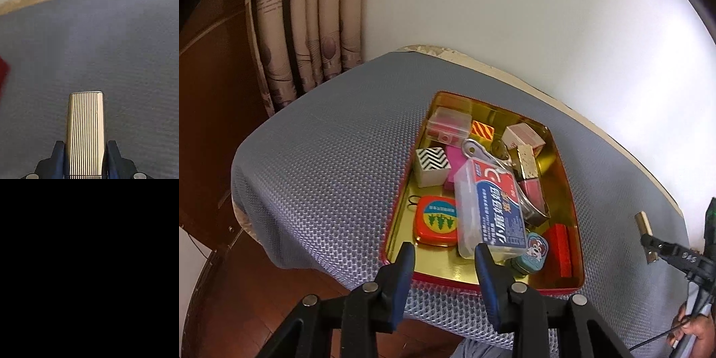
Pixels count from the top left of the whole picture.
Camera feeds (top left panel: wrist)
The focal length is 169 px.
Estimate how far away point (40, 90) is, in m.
0.24
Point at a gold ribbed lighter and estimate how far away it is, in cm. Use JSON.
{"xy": [86, 130], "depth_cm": 11.0}
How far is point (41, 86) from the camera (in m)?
0.24
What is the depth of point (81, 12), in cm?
30.6
